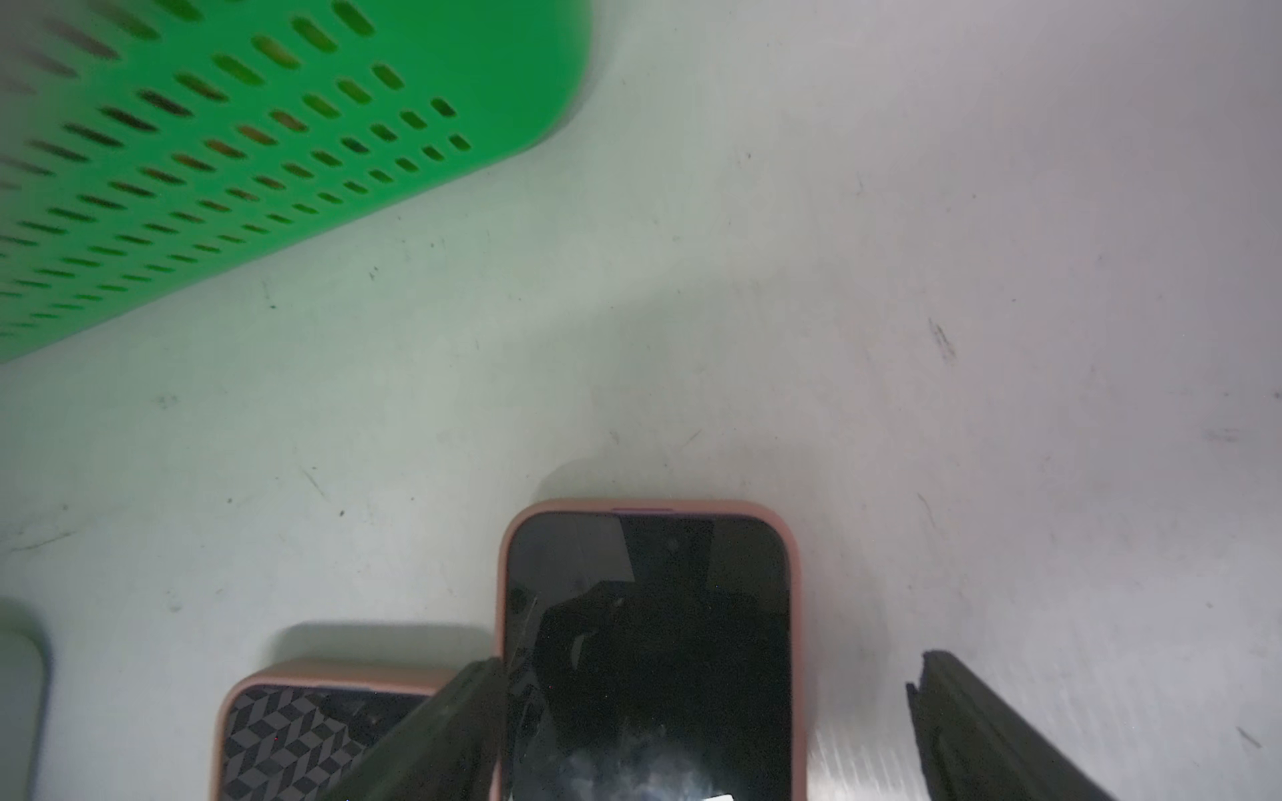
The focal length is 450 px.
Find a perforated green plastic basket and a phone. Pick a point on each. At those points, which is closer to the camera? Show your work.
Perforated green plastic basket: pixel (211, 126), depth ≈ 8.8 cm
Phone: pixel (648, 624), depth ≈ 11.1 cm
Comparison: 8.8 < 11.1
Closer: perforated green plastic basket
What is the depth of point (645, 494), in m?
0.120
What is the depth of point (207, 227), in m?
0.114
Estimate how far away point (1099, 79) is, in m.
0.116
